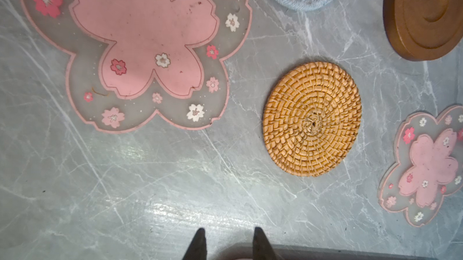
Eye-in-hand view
<question>Is the rattan coaster at x=313, y=105 farther right than the robot hand? Format: JSON</question>
<answer>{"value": true}</answer>
<question>As seen in this image, should the gripper go down or up to get clear of the rattan coaster at x=313, y=105? Format: JSON</question>
<answer>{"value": "down"}</answer>
<question>Would the gripper's fingertips be short of the rattan coaster at x=313, y=105 after a 2.3 inches push forward? Format: JSON</question>
<answer>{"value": true}</answer>
